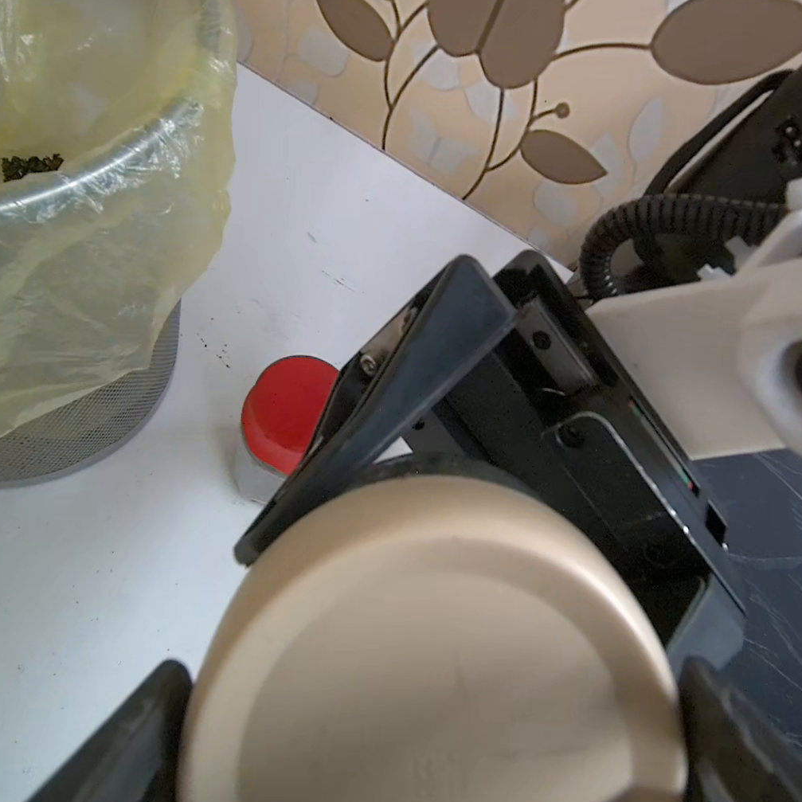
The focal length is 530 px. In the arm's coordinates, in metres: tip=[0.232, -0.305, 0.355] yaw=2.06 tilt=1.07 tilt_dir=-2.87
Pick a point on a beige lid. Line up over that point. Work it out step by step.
Beige lid: at (434, 678)
Where the gripper would land: (436, 688)
Gap right in the picture ~ -0.007 m
Gap up in the picture ~ 0.000 m
Picture right, in the arm's axes = (cos(yaw), sin(yaw)) = (cos(2.06), sin(2.06)) = (-0.470, 0.883)
Picture up, in the arm's axes = (-sin(yaw), cos(yaw)) = (-0.883, -0.470)
Move = gap right * picture right + gap up * picture up = -0.007 * (-0.470, 0.883) + 0.000 * (-0.883, -0.470) = (0.003, -0.006) m
Goal = tip + move = (0.232, -0.305) + (0.003, -0.006) = (0.235, -0.311) m
Length of the move = sqrt(0.003**2 + (-0.006)**2) = 0.007 m
Lined up already (within 0.02 m)? 0.007 < 0.02, so yes
